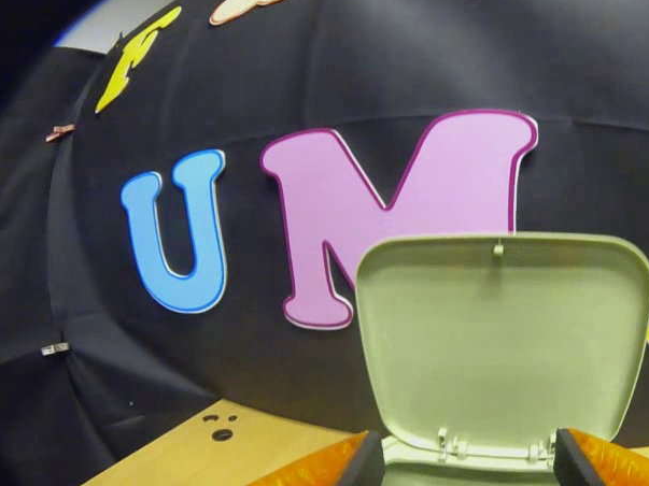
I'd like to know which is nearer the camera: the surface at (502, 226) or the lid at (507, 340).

lid at (507, 340)

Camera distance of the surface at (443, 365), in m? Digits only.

0.208

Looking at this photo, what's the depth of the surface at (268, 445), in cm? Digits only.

62.9

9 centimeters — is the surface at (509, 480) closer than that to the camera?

nope

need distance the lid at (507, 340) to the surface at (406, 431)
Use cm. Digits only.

12.6

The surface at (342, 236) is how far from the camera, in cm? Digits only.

43.5

